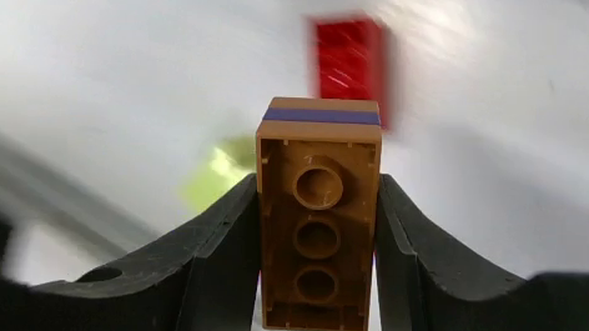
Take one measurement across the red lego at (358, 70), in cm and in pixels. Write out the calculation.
Physical size ≈ 3.9 cm
Edges: (317, 72), (386, 70)
Size in pixels = √((386 − 317)² + (72 − 70)²) = 69 px
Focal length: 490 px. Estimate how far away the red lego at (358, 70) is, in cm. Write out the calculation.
Depth = focal length × physical size ÷ size in pixels = 490 × 3.9 ÷ 69 = 27.7 cm
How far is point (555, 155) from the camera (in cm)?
25.8
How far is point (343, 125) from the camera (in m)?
0.129
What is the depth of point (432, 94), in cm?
27.7
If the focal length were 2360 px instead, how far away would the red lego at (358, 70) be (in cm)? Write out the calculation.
Depth = focal length × physical size ÷ size in pixels = 2360 × 3.9 ÷ 69 = 133.4 cm
